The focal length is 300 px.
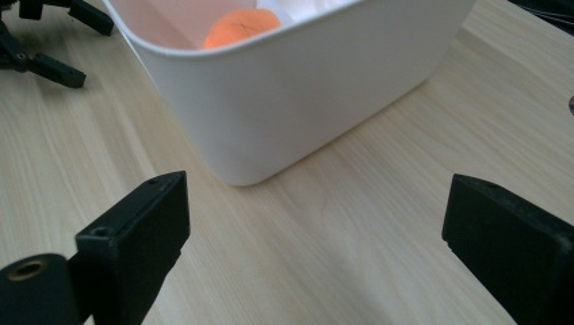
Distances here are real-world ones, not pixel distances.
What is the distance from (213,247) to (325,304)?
92mm

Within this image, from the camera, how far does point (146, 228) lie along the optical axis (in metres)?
0.067

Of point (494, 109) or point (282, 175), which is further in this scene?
point (494, 109)

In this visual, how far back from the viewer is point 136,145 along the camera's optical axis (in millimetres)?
269

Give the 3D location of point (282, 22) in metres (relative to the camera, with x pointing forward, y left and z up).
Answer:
(0.330, 0.005, 0.157)

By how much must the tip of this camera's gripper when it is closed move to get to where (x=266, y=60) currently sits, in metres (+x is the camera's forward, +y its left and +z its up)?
(0.023, 0.018, 0.053)

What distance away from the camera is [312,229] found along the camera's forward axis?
0.230 m

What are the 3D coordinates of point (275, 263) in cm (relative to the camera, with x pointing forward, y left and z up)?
(21.8, 0.8, -7.5)

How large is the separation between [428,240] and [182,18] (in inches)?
11.49

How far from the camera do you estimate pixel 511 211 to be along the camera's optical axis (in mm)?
68

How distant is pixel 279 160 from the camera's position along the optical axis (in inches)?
8.87

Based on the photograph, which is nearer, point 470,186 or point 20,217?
point 470,186

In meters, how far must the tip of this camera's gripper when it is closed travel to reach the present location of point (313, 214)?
0.130

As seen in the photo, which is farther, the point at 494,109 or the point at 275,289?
the point at 494,109

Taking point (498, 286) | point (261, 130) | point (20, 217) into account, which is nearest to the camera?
point (498, 286)

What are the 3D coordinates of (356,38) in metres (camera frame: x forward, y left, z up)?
(0.163, -0.039, 0.069)

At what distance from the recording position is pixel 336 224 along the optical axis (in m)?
0.232

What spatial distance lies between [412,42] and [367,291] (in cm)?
18.0

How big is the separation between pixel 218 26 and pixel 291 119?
12.4 cm

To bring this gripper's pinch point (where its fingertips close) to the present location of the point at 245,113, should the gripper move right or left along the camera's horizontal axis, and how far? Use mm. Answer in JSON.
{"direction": "left", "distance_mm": 31}

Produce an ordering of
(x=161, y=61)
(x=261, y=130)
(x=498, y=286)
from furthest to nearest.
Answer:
(x=261, y=130) > (x=161, y=61) > (x=498, y=286)

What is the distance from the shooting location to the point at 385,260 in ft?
0.718

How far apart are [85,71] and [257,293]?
0.294m

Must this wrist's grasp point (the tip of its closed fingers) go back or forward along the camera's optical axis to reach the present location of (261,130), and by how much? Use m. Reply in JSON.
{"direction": "forward", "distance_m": 0.067}

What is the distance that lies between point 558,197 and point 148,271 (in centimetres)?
31.0

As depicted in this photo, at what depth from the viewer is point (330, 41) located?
0.152 m

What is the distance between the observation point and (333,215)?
0.235 meters
